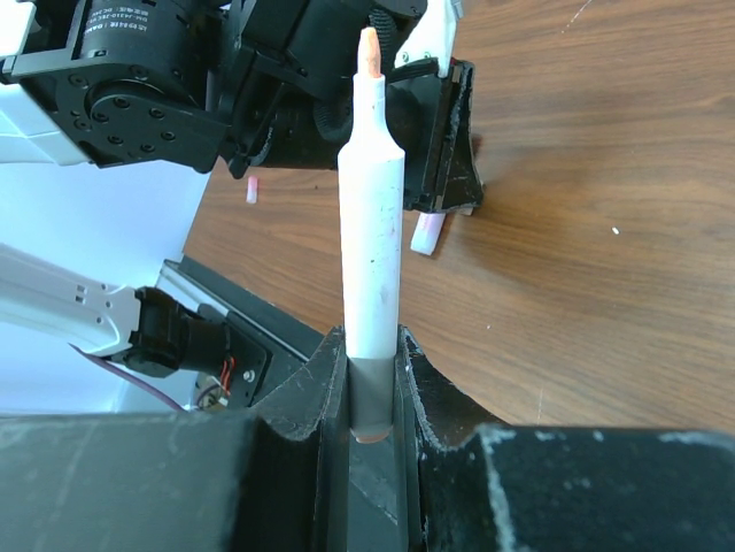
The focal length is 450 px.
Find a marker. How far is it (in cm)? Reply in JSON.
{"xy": [371, 160], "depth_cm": 8.5}
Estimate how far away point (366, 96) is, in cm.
8.2
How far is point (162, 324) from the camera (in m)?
0.48
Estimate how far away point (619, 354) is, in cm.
28.1
